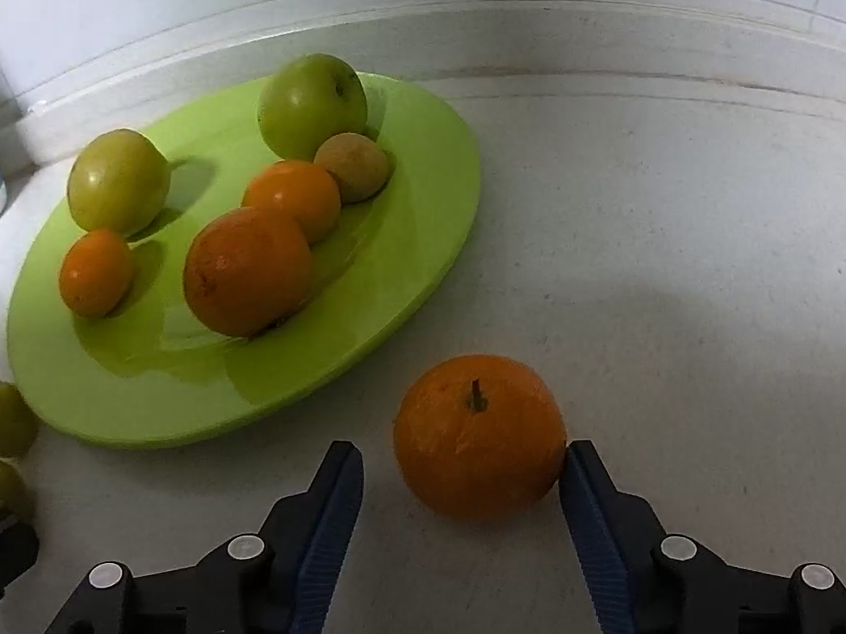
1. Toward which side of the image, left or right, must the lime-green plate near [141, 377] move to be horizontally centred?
right
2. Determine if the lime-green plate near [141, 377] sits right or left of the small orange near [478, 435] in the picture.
left
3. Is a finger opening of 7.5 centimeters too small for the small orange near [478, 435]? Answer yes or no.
no
